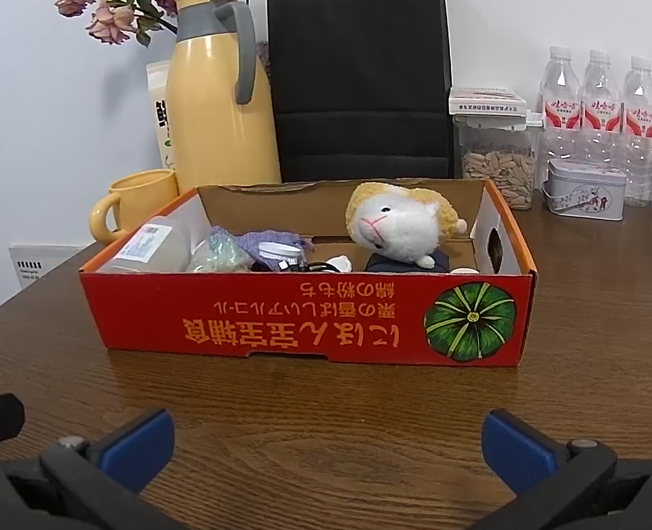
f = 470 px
[request] Depth of the surface at 492,97 from the viewer?
(A) 202.1 cm (B) 54.0 cm (C) 391.0 cm (D) 104.5 cm
[reply] (B) 54.0 cm
[request] Looking at this photo, what's the depth of the surface at 158,130?
(A) 17.1 cm (B) 33.5 cm (C) 65.7 cm
[reply] (C) 65.7 cm
[request] Guess how far the plush alpaca at 395,222 is from the lens.
(A) 33.8 cm (B) 59.9 cm
[reply] (A) 33.8 cm
[request] Depth ordering question: the surface at 387,10 in front of the crinkly bag at 221,252 relative to the camera?
(A) No (B) Yes
[reply] (A) No
